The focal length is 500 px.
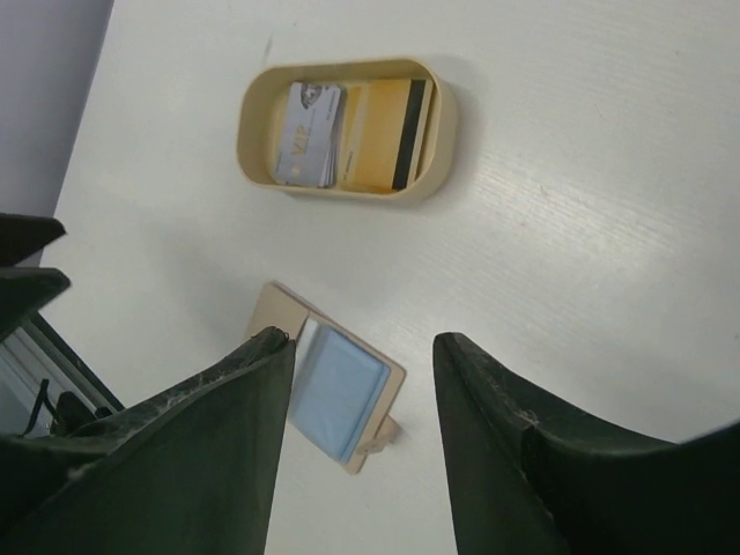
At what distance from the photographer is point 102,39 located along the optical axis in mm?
652

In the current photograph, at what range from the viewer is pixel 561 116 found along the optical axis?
1.104 feet

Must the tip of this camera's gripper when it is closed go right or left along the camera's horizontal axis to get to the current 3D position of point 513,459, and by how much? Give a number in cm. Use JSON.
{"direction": "right", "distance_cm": 2.3}

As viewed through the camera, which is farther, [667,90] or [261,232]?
[261,232]

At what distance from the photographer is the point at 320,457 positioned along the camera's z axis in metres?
0.439

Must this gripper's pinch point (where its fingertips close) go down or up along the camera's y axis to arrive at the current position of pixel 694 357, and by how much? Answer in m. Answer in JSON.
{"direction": "down", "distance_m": 0.031}

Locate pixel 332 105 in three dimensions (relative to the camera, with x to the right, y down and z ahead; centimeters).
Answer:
(-3.1, -14.3, 41.3)

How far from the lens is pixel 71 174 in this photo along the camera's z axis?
63.2 cm

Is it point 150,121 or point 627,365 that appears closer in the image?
point 627,365

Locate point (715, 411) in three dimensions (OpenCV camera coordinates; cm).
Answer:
(20.5, 7.9, 29.4)

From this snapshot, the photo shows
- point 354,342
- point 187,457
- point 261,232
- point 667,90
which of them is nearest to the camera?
point 187,457

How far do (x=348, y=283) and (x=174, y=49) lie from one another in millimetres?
336

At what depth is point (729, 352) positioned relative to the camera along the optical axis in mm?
291

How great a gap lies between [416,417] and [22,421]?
598 mm

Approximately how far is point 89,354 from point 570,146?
586 millimetres

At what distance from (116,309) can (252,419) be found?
21.93 inches

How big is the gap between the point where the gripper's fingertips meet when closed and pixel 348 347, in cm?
27.6

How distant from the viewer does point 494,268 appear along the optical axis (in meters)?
0.360

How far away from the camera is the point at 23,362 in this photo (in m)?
0.680

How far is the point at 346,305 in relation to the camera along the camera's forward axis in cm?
42.4

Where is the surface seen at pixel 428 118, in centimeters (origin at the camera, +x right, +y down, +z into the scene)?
(4.4, -12.0, 37.6)

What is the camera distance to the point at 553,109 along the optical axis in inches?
13.36

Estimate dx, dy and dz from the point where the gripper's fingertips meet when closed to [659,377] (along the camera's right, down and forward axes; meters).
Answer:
(0.183, 0.045, 0.159)

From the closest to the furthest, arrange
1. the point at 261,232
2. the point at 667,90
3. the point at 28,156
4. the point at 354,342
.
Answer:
the point at 667,90 < the point at 354,342 < the point at 261,232 < the point at 28,156

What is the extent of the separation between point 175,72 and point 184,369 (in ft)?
1.044

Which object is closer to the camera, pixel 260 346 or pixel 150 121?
pixel 260 346

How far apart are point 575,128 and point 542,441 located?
31.4 centimetres
